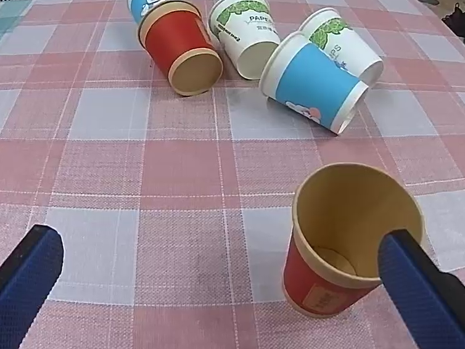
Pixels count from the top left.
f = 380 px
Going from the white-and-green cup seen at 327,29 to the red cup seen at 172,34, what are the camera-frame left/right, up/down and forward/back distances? Left by 16.2cm, down by 1.2cm, back by 1.7cm.
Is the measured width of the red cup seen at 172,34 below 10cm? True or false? True.
